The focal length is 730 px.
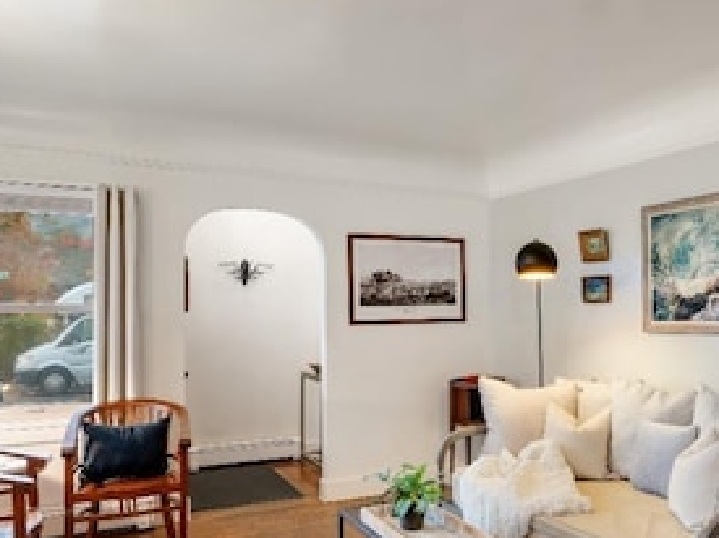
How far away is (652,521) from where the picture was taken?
2806mm

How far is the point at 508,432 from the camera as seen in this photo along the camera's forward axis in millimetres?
4023

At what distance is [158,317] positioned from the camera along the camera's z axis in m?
5.01

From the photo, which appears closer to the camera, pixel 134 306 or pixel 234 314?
pixel 134 306

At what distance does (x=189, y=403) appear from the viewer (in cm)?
675

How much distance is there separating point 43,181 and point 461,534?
3.38m

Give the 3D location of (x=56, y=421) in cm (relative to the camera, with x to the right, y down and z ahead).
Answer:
(-174, 94, 489)

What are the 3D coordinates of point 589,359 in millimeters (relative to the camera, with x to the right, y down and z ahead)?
(1496, 584, 4521)

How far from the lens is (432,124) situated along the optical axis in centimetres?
452

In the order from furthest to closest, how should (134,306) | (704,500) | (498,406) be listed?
(134,306), (498,406), (704,500)

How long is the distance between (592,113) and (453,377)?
7.83 feet

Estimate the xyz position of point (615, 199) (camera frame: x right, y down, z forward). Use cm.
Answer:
(158, -43, 431)

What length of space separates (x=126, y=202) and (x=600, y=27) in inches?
123

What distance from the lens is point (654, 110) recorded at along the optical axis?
12.7 feet

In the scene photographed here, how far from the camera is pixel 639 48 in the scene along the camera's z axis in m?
3.06

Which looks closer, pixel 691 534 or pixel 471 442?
pixel 691 534

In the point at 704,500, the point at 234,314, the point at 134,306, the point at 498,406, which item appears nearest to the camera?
the point at 704,500

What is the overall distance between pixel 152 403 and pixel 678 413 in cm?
304

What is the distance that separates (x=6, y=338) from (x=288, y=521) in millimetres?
1988

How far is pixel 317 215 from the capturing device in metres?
5.38

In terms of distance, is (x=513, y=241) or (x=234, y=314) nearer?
(x=513, y=241)

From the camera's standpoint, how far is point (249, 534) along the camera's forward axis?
182 inches

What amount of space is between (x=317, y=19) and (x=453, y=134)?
6.24 ft
